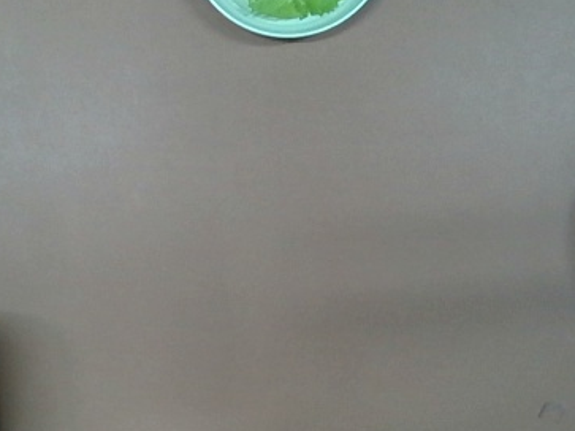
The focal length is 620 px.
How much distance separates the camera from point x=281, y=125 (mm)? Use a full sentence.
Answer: Measured from the camera, point x=281, y=125 is 638 mm away.
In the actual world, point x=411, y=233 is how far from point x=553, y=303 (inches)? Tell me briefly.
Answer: Straight-line distance, point x=411, y=233 to point x=553, y=303: 6.7 in.
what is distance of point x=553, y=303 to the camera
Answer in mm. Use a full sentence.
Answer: Point x=553, y=303 sits 679 mm from the camera.
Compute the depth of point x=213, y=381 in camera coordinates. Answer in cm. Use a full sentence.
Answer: From the viewpoint of this photo, point x=213, y=381 is 65.5 cm away.
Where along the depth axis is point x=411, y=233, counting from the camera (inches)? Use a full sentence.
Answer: The distance between the lens and point x=411, y=233 is 25.9 in.
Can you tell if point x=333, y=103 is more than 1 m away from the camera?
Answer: No
